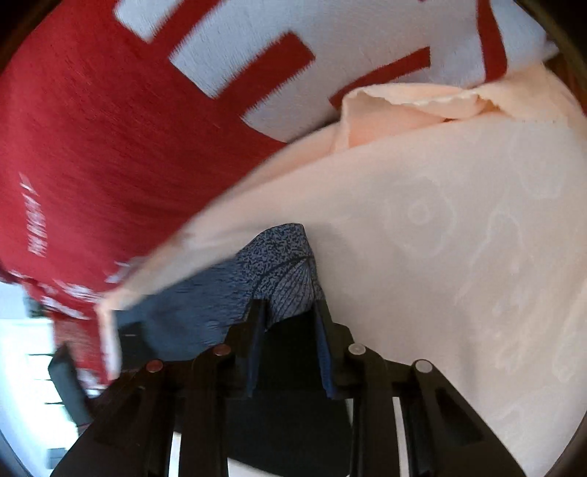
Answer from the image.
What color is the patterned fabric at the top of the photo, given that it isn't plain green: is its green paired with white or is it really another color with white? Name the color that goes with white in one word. Red
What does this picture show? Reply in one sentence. A black gripper is holding a dark piece of fabric beside a pale peach cloth, with red and white patterned fabric behind it.
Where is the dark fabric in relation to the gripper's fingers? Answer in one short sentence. The dark fabric is held between the gripper's fingers.
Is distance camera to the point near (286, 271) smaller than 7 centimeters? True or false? false
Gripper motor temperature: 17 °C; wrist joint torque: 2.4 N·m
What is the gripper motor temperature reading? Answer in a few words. 17 °C
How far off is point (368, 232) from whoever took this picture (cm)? 12.6 centimeters
